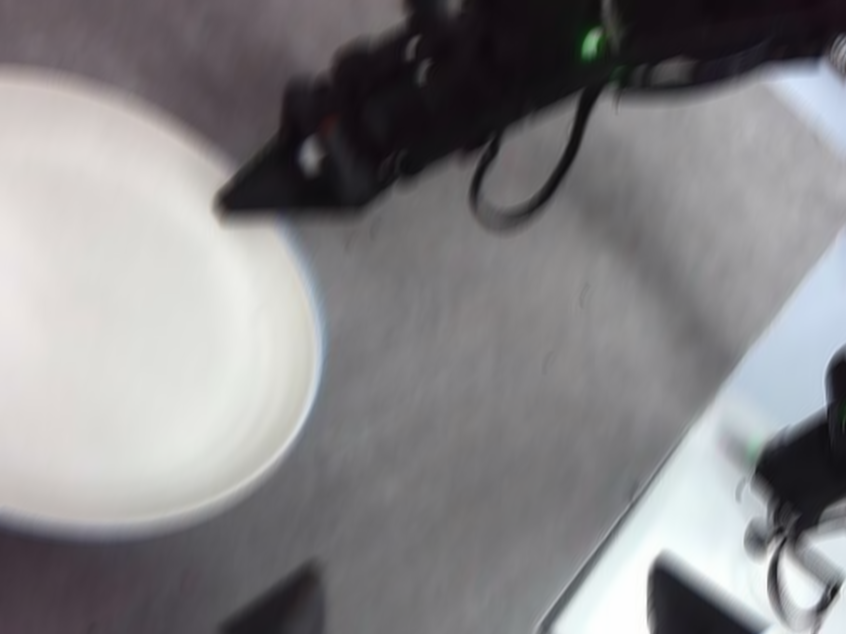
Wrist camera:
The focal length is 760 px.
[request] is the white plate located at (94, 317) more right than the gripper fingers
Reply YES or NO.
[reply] NO
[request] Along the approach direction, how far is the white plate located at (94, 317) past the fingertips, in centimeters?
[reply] 21.9
